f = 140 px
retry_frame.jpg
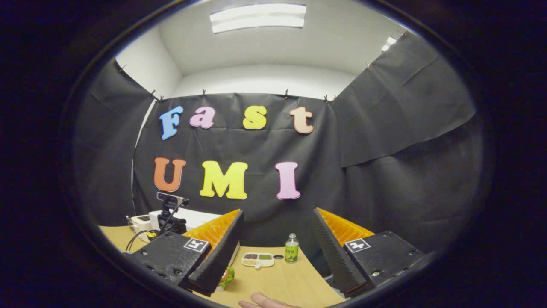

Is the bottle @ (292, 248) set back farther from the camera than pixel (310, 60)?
nope
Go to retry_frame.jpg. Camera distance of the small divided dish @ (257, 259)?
Maybe 505 millimeters.
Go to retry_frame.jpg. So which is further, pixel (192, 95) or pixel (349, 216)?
Pixel (192, 95) is further away.
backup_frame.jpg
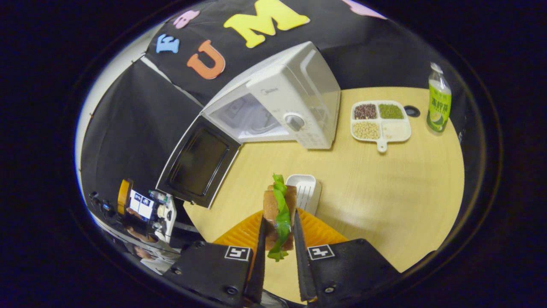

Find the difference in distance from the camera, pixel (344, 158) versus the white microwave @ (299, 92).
The gap is 94 millimeters.
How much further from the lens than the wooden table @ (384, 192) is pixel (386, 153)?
by 35 millimeters
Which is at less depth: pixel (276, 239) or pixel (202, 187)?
That's pixel (276, 239).
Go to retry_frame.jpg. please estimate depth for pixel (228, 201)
Its depth is about 862 millimeters.
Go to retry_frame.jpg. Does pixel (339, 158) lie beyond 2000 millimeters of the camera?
nope
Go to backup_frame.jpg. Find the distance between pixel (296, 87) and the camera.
I'd say 182 millimeters.
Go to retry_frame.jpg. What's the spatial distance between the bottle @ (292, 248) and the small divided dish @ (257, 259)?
~213 millimeters
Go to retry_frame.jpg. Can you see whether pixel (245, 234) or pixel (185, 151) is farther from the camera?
The farther one is pixel (185, 151).
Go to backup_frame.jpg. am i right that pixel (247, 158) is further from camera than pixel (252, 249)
yep
